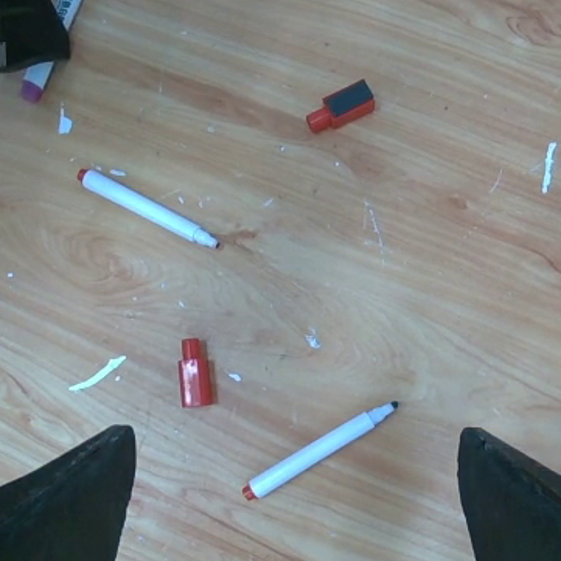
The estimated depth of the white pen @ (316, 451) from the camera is 29.0 cm.
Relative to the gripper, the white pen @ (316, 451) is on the right.
